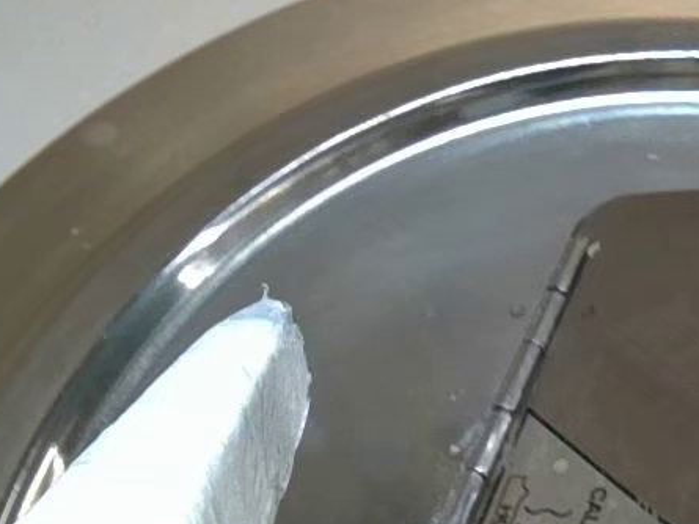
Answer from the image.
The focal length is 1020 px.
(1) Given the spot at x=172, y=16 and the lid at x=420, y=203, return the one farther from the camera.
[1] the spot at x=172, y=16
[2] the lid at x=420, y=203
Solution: [1] the spot at x=172, y=16
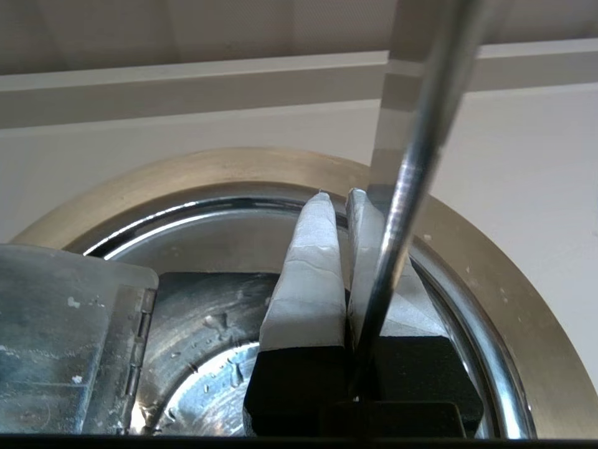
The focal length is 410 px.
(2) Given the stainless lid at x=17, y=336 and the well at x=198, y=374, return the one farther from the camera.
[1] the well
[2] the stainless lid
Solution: [1] the well
